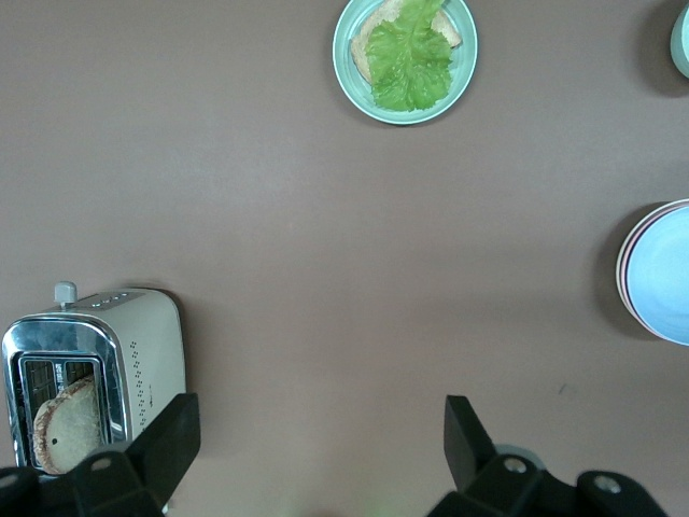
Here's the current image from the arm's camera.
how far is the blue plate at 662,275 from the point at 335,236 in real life 0.481 metres
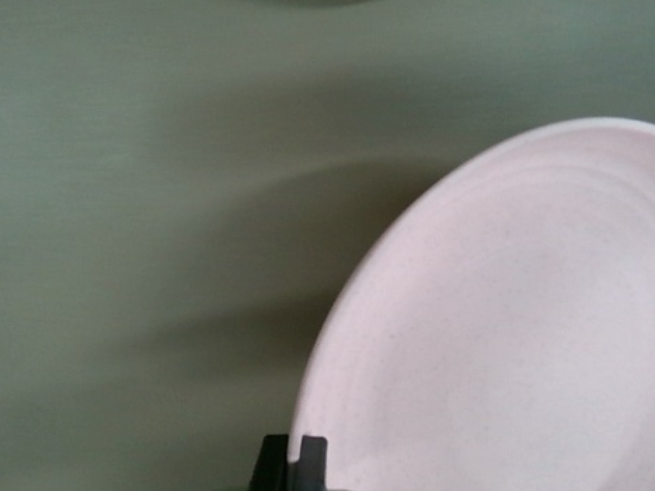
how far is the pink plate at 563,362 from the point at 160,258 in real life 0.163 metres
